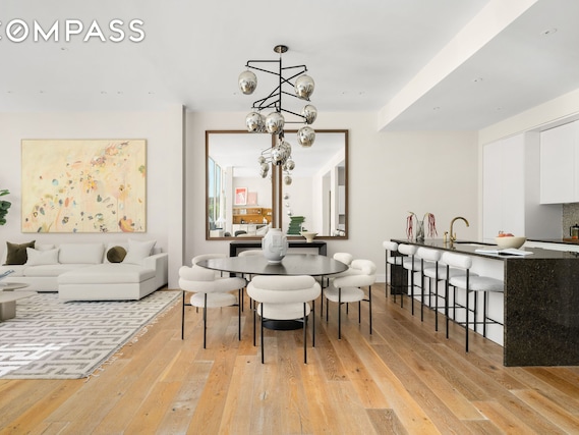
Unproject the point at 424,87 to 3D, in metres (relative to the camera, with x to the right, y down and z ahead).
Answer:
(1.71, -1.65, 4.67)

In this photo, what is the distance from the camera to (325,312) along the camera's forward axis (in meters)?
4.52

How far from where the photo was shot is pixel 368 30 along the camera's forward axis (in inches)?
146

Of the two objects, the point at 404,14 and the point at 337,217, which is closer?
the point at 404,14

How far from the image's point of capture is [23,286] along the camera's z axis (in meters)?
4.55

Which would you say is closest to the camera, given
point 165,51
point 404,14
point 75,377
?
point 75,377

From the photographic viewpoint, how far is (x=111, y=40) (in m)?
3.92

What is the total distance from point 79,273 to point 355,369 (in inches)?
161

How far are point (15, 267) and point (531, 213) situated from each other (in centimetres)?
785

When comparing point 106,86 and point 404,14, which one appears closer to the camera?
point 404,14

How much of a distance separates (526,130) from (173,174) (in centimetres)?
546

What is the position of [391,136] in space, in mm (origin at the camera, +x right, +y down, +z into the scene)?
(1828, -1461, 6630)

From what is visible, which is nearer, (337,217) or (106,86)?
(106,86)

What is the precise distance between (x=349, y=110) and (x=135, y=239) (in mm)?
4387

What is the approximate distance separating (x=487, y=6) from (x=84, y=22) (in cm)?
380

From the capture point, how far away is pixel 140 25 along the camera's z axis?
3664 millimetres

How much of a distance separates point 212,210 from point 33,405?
14.5 feet

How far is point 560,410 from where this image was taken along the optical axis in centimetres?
222

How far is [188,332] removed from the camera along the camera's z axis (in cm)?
375

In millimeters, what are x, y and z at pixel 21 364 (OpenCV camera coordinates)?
(-2124, 1163, 2911)

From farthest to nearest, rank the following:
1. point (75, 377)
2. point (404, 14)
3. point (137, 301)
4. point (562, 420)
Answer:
point (137, 301), point (404, 14), point (75, 377), point (562, 420)

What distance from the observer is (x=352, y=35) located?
12.5ft

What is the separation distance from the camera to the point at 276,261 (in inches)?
151
